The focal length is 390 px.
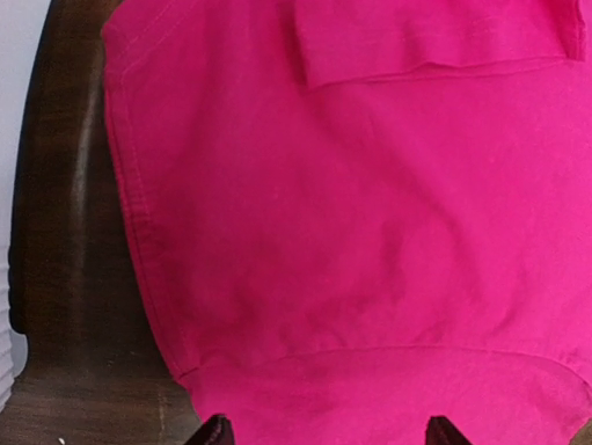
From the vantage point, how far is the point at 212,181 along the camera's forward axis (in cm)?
14.6

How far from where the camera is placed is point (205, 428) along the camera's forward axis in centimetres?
8.3

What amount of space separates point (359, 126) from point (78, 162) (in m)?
0.117

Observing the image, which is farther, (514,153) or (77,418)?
(514,153)

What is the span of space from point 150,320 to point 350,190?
3.72 inches

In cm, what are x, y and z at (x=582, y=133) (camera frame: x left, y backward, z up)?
(-15.4, -16.8, 5.0)

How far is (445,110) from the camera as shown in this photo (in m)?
0.157

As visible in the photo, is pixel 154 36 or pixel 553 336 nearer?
pixel 154 36

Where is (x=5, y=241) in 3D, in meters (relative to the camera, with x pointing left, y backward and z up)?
(0.106, -0.116, -0.006)

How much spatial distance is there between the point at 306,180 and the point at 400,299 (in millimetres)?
62

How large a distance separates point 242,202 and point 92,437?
0.127m

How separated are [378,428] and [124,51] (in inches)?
7.63

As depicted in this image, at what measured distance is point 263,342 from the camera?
0.481ft

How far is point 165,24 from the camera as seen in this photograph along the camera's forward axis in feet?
0.465

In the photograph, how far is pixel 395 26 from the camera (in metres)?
0.149

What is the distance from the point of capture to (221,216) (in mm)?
146

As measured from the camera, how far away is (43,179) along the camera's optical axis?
0.143 meters

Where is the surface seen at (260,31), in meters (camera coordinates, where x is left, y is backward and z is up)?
(0.016, -0.147, 0.078)

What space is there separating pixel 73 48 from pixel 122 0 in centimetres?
3.1

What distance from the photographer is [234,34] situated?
14.5cm
